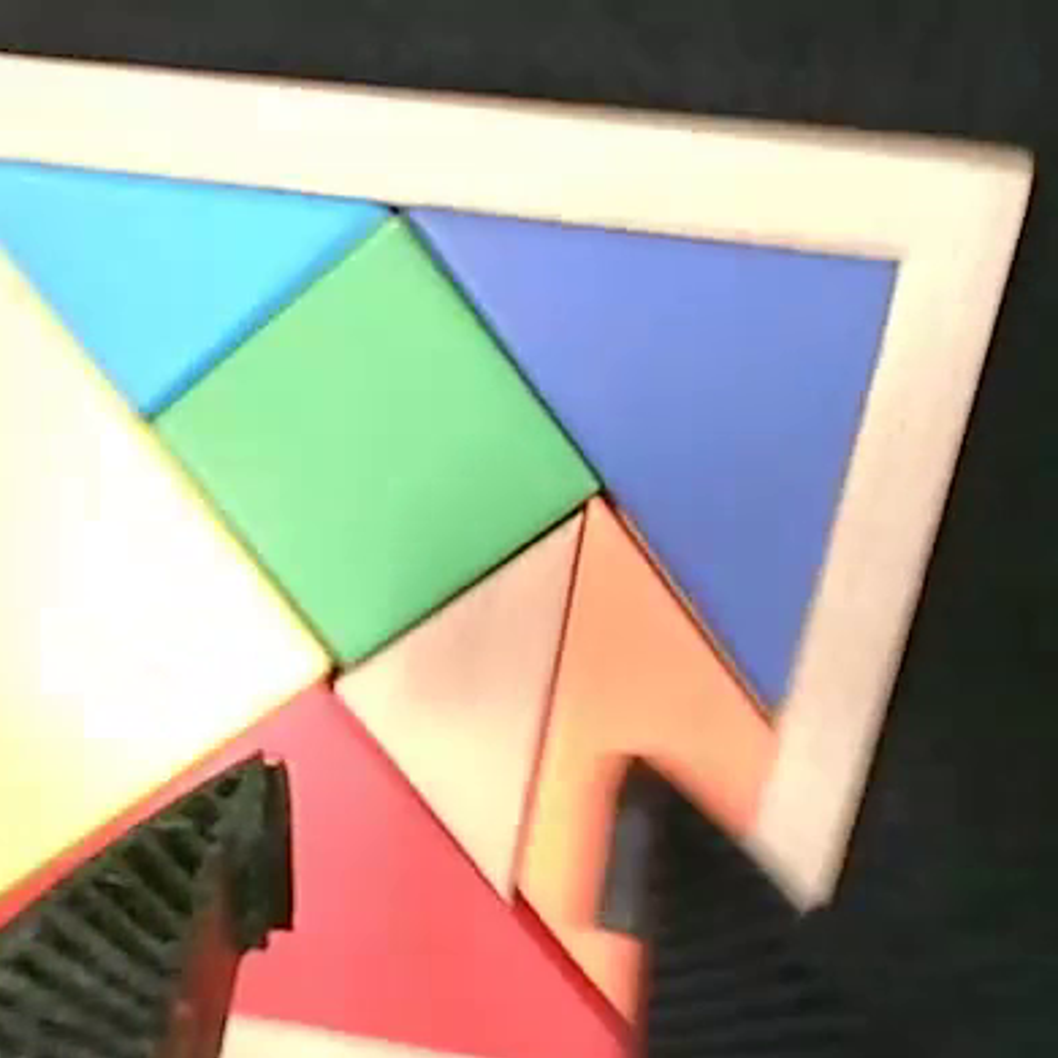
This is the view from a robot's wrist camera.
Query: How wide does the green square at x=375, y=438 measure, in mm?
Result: Approx. 37mm
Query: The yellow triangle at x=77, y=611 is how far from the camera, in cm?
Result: Approx. 15.3cm
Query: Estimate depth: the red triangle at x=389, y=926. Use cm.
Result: Approx. 16.3cm
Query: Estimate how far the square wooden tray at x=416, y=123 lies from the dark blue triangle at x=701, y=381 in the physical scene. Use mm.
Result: Approx. 41mm
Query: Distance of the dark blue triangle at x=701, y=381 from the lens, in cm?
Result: Approx. 13.4cm
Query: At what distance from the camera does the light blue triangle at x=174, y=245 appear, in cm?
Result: Approx. 13.6cm
